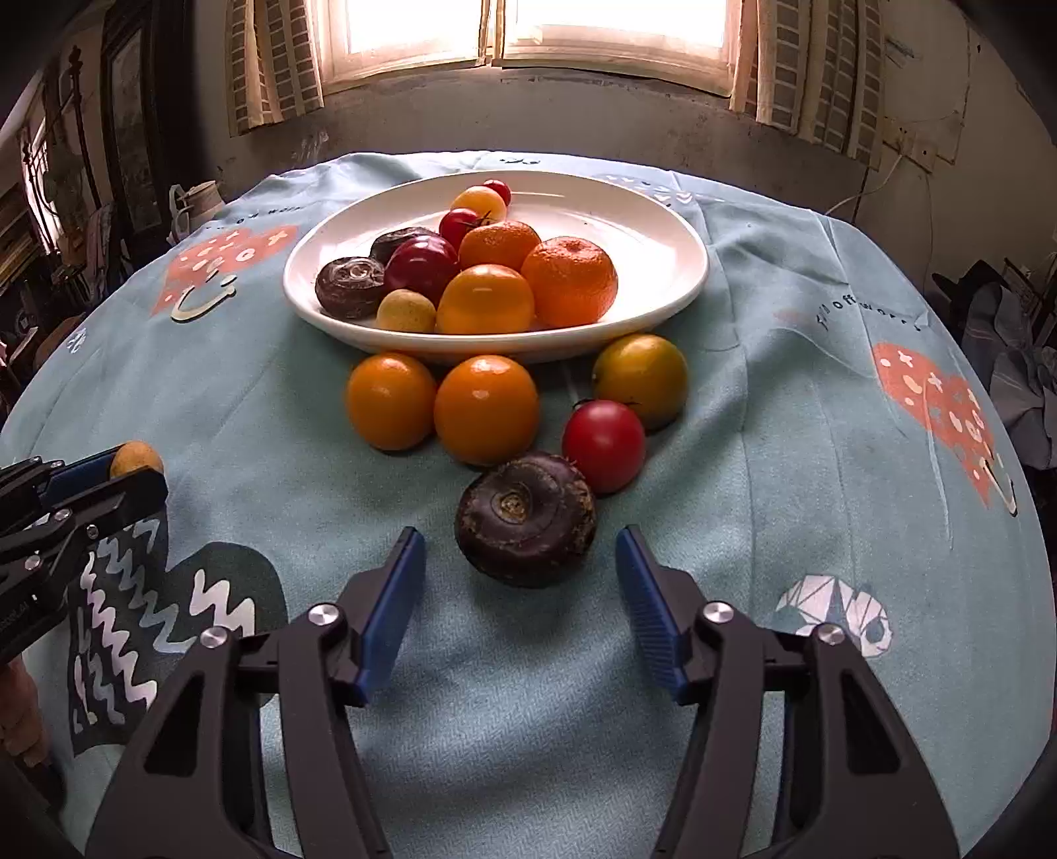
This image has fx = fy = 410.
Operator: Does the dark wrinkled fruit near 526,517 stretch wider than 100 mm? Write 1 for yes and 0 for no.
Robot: 0
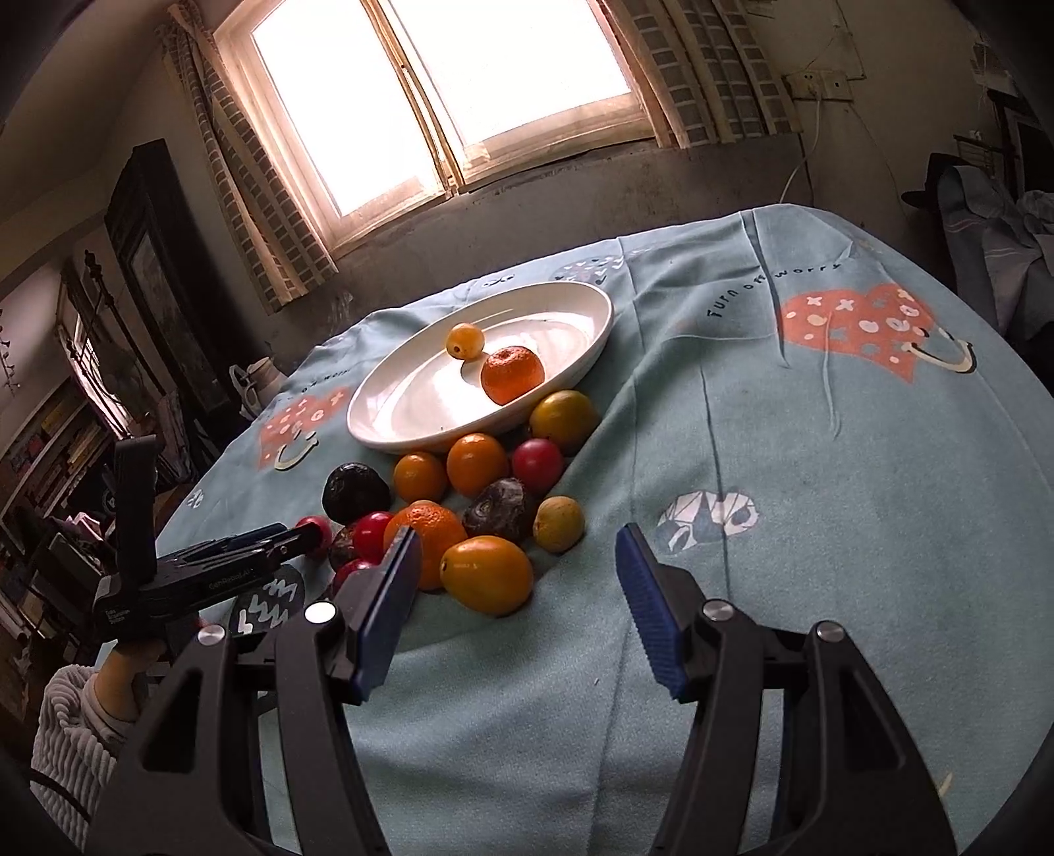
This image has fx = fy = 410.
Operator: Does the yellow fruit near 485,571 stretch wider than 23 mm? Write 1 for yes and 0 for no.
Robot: 1
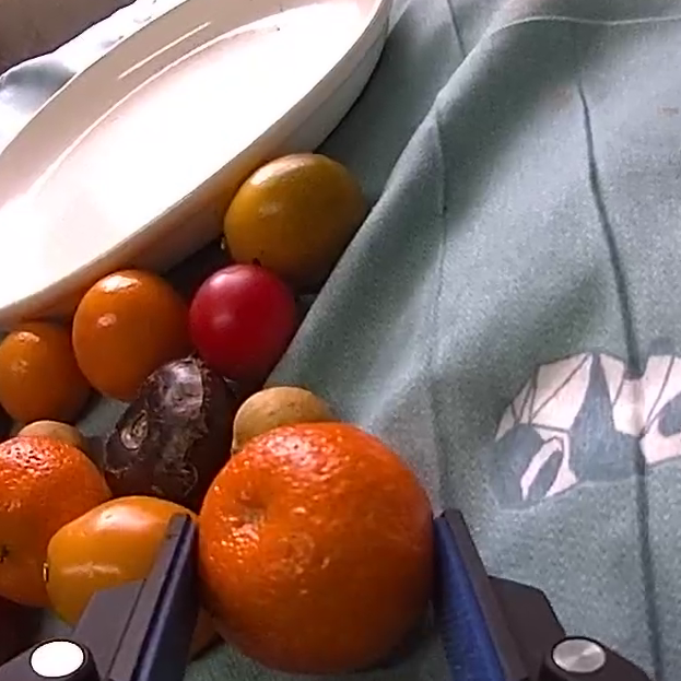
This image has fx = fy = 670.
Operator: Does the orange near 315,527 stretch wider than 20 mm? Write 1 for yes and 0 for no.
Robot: 1
